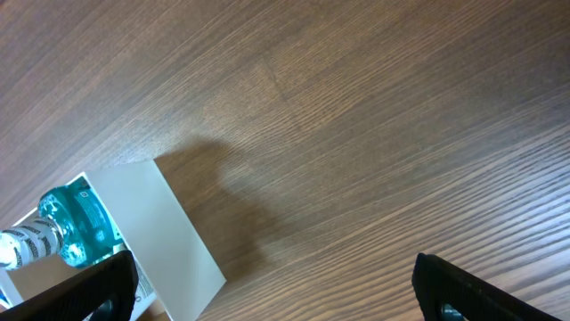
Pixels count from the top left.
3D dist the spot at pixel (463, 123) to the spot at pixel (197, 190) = 0.309 m
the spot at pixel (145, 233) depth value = 0.298 m
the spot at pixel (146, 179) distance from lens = 0.345 m
